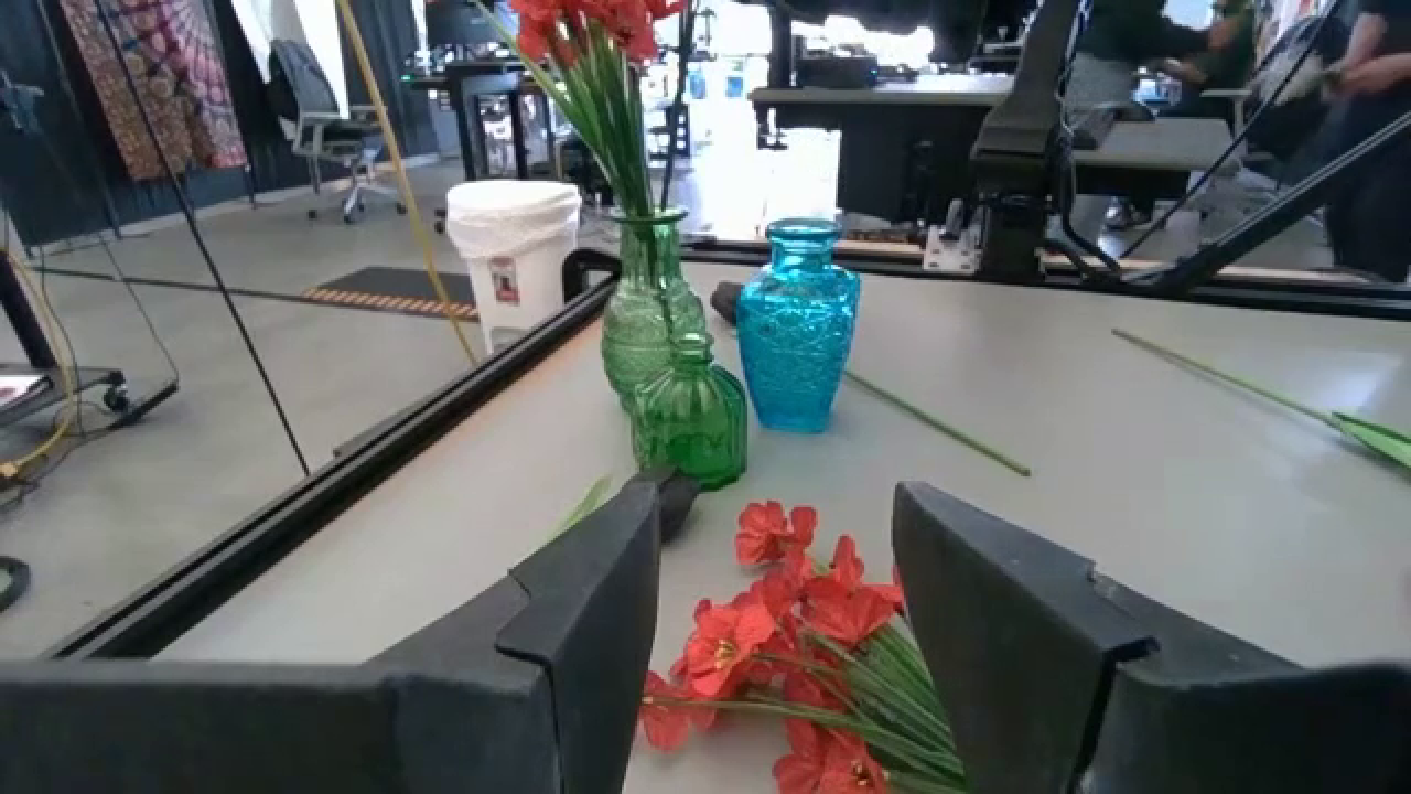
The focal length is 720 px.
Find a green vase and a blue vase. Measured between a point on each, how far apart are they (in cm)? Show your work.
Green vase: pixel (688, 417), depth ≈ 39.5 cm
Blue vase: pixel (796, 309), depth ≈ 42.1 cm
Gap across the image ≈ 8.9 cm
Depth gap = 42.1 - 39.5 = 2.6 cm
Distance = √(gap across the image² + depth gap²) = √(8.9² + 2.6²) = 9.3 cm
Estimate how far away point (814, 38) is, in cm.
131.4
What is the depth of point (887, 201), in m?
1.367
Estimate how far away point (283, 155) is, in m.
4.688
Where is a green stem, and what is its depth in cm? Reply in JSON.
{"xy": [1315, 415], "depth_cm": 46.9}
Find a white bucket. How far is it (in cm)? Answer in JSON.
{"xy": [512, 219], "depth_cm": 206.3}
